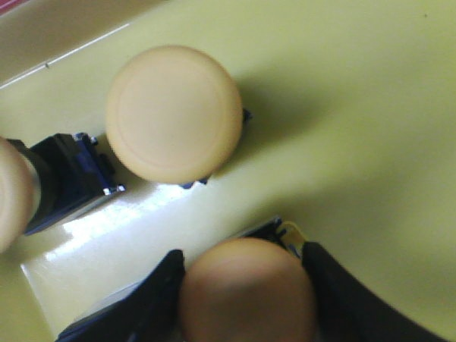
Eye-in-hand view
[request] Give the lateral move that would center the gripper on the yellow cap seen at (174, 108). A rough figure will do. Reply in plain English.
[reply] Close to 2 cm to the left.
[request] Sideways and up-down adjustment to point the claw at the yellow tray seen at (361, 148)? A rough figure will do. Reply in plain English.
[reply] Correction is 5 cm to the right and 2 cm up.
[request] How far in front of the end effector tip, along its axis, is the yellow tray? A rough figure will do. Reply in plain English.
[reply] 7 cm forward.
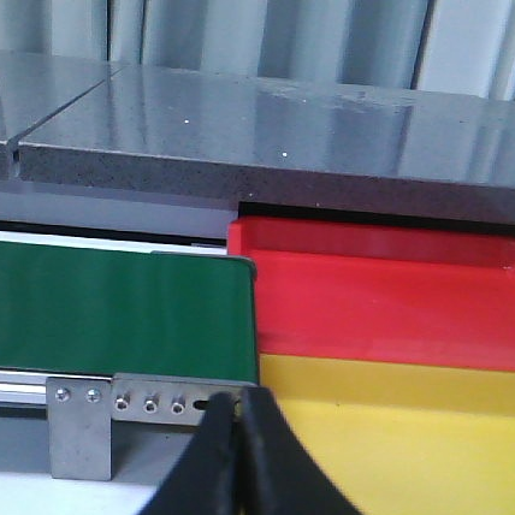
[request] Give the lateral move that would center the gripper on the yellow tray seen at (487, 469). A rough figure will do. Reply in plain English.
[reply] Close to 15 cm to the right.
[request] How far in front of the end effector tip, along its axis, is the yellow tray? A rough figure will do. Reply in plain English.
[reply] 20 cm forward.
